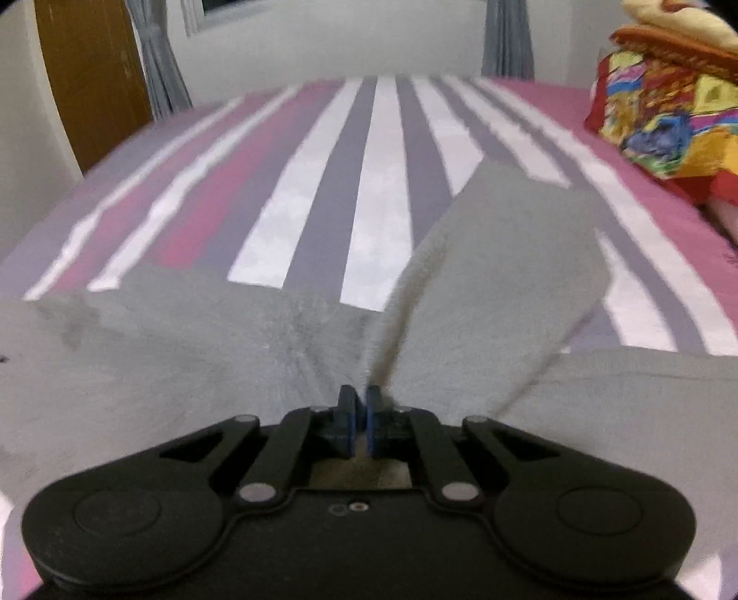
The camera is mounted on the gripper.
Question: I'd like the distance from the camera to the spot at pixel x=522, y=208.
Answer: 25.3 cm

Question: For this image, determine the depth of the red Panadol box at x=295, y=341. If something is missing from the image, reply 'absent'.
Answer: absent

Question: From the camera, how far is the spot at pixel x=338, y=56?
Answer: 134.9 cm

